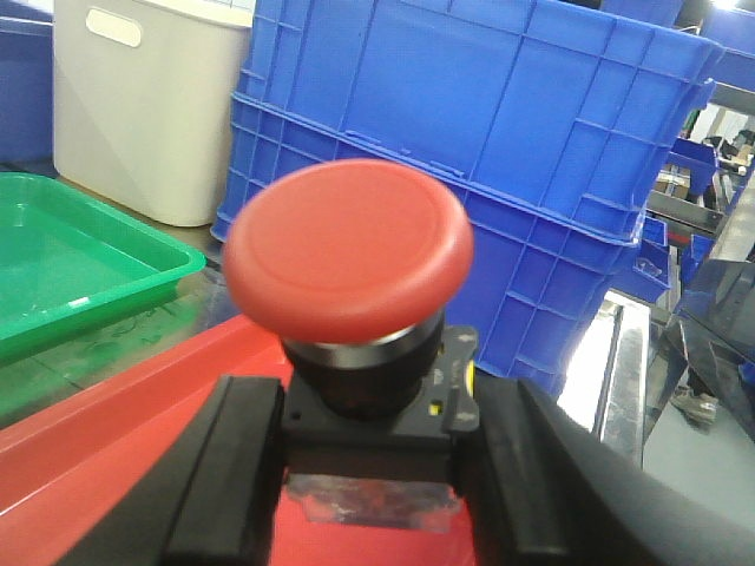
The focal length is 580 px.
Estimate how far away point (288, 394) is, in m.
0.110
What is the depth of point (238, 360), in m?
0.457
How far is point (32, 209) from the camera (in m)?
0.608
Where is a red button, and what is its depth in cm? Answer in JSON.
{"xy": [352, 248], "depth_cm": 8.2}
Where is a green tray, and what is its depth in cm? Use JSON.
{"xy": [83, 264], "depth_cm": 53.8}
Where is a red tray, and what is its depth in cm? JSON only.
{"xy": [72, 459], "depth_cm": 33.1}
